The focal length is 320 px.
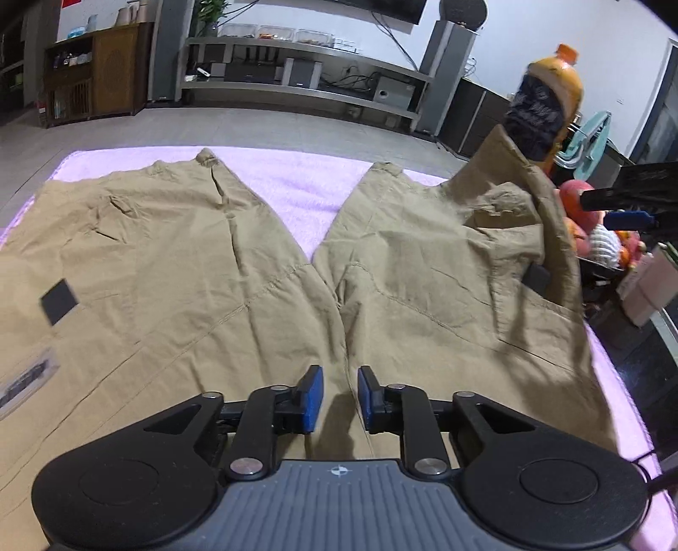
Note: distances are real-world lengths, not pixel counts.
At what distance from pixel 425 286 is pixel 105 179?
33.3 centimetres

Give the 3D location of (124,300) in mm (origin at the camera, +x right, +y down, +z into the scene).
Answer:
(-137, 0, 167)

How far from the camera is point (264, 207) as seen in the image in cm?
26.3

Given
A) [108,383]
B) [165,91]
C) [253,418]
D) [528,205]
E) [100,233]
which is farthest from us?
[165,91]

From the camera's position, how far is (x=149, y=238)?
20.7 cm

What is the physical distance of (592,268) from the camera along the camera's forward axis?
368 mm

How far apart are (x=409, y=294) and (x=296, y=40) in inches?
82.86

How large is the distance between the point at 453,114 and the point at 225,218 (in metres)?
2.33

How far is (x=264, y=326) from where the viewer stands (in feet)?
0.58

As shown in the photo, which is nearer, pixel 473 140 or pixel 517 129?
pixel 517 129

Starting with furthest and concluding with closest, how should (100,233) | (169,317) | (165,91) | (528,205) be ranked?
(165,91) > (528,205) > (100,233) > (169,317)

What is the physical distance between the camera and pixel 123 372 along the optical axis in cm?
13.6

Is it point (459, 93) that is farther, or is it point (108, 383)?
point (459, 93)

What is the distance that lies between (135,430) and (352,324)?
0.483ft

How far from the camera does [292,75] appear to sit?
1584 mm

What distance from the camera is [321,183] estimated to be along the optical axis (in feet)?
1.13

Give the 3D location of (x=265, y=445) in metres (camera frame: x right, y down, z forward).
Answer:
(-0.017, 0.034, 0.067)

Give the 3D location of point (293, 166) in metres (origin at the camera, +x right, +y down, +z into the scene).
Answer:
(-0.057, -0.163, 0.360)

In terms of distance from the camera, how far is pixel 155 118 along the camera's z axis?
4.504ft

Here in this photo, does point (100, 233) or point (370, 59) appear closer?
point (100, 233)

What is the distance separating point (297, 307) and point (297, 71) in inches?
78.39

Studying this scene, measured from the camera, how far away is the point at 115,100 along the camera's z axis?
1.26m

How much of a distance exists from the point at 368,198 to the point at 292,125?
1.59m
